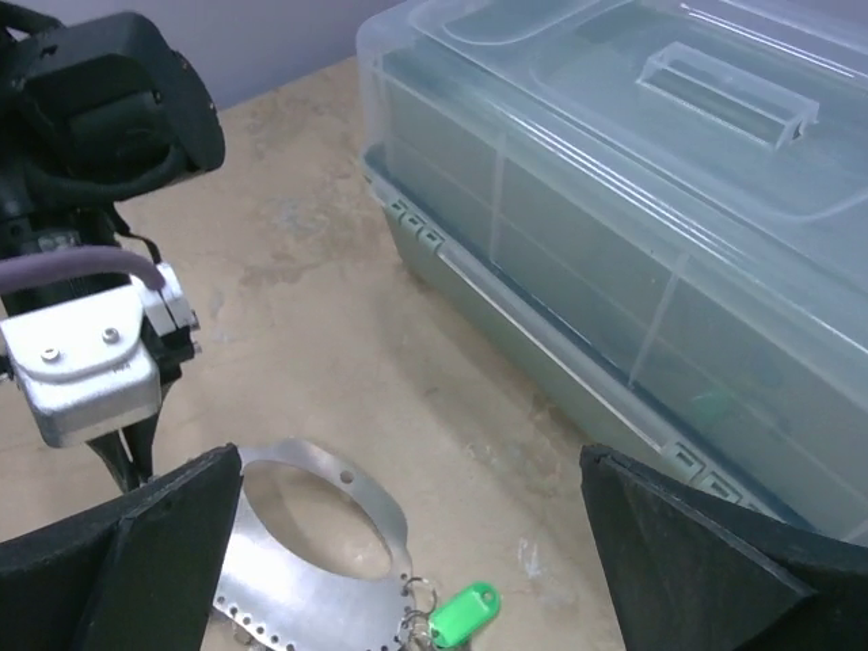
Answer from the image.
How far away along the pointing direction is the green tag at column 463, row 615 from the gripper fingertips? About 1.4 inches
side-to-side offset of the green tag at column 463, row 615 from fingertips 1.1 inches right
